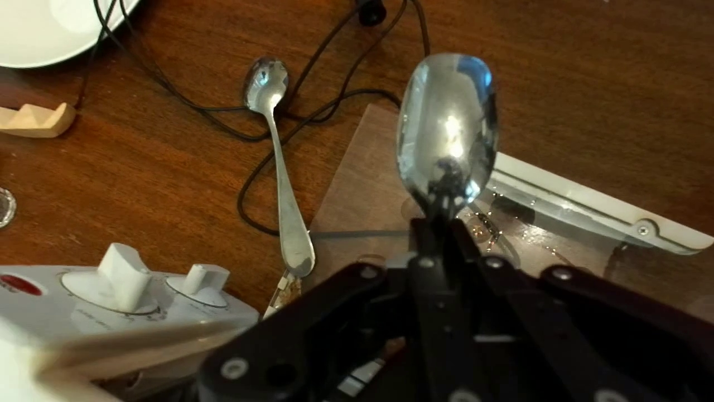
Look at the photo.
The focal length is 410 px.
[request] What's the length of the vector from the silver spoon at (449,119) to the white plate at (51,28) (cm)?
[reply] 41.4
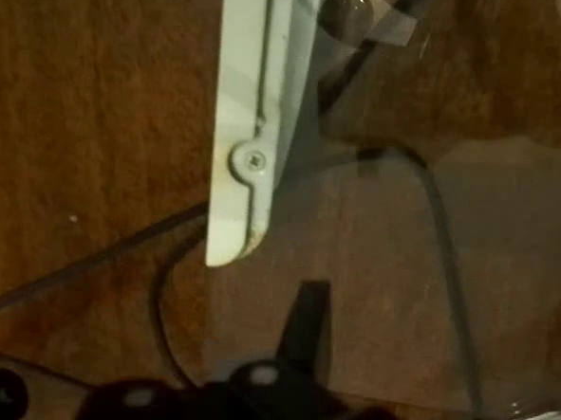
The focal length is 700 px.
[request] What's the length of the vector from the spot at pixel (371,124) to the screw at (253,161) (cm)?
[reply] 5.2
